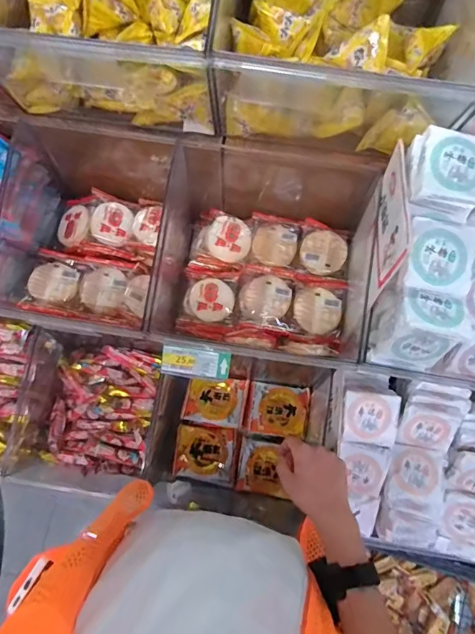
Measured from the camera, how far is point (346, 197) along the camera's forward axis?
0.740 m

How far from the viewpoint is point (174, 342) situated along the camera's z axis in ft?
1.910

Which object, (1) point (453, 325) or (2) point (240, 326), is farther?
(2) point (240, 326)

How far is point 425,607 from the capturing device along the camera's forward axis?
37.74 inches

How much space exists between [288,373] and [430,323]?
1.496ft

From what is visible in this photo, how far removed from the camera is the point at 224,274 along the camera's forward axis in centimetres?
74.0

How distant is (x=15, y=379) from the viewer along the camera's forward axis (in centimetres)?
76.8

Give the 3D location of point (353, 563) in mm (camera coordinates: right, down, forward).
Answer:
(135, 289, 495)

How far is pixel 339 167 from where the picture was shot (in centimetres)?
64.5

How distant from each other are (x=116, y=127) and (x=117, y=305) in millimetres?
270

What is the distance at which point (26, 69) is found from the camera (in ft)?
1.777

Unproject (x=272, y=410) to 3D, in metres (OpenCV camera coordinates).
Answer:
(0.074, 0.196, 0.889)

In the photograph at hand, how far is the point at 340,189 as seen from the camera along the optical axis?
2.425 feet

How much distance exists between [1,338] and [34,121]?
38.7cm

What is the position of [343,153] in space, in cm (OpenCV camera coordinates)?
(15.6, -24.0, 62.0)

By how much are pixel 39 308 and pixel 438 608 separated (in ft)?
3.485

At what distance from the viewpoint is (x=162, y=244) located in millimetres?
592

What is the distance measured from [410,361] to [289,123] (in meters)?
0.370

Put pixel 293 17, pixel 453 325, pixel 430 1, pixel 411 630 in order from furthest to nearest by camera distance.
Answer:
pixel 411 630 > pixel 430 1 > pixel 293 17 > pixel 453 325

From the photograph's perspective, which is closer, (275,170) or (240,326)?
(240,326)

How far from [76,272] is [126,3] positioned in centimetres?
39.2

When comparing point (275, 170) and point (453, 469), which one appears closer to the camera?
point (453, 469)

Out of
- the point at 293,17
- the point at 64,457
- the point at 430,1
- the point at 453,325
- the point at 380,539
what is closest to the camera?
the point at 453,325
